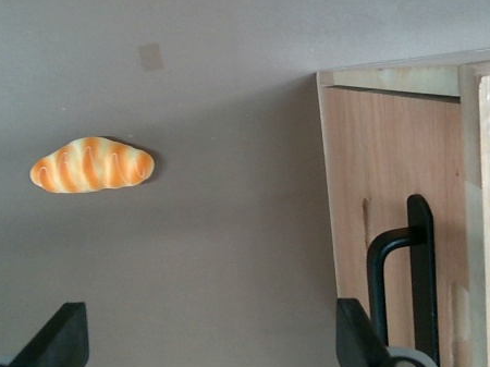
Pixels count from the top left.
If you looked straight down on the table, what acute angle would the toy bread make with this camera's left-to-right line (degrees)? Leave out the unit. 1
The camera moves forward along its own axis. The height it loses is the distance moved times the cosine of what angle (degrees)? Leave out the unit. 15
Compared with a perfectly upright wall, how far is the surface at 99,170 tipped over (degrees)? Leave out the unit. 77
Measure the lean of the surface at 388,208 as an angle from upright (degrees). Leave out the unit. 0
